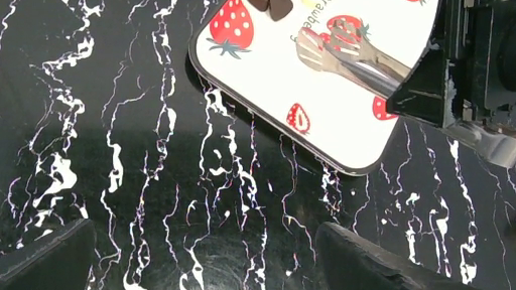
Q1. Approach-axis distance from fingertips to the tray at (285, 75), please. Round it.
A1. around 13 in

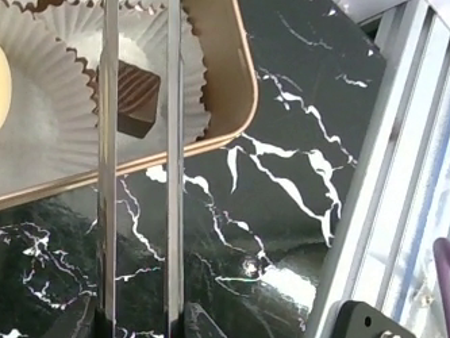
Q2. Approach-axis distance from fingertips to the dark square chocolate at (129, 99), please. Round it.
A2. around 4 in

